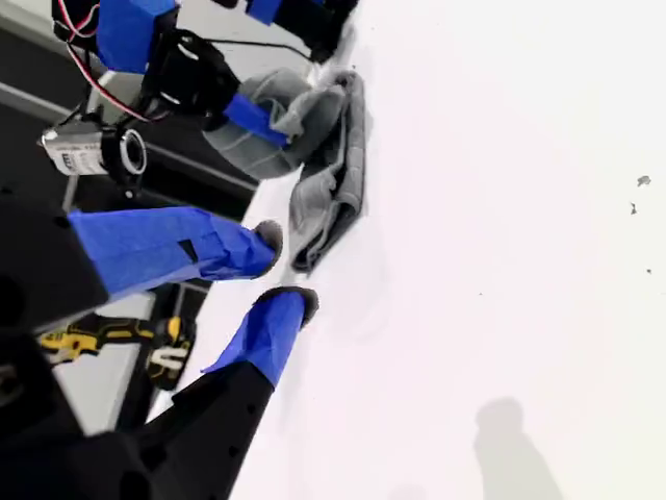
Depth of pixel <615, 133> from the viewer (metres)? ~0.163 m
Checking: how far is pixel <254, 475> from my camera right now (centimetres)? ~33.4 cm
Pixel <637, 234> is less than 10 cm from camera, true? no
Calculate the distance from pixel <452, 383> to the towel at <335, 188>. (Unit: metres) ~0.211 m
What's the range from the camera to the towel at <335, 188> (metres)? ~0.367 m
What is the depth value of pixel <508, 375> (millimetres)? ~167 mm
